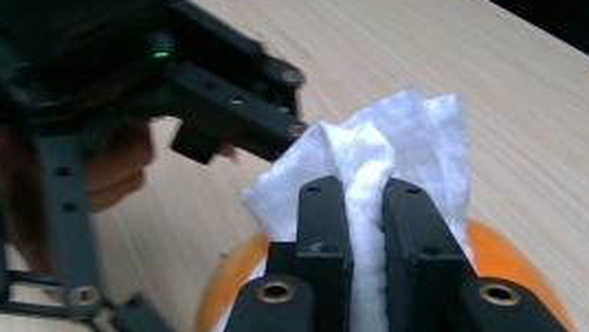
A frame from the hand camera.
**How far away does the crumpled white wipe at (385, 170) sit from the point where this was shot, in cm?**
11.0 cm.

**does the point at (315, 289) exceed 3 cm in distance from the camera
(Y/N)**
Y.

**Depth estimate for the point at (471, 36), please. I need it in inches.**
20.9 in.

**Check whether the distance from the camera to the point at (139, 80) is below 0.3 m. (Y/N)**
Y.

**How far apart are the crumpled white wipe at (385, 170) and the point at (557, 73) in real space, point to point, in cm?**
45.8 cm.

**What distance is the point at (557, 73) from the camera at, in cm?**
48.2 cm.

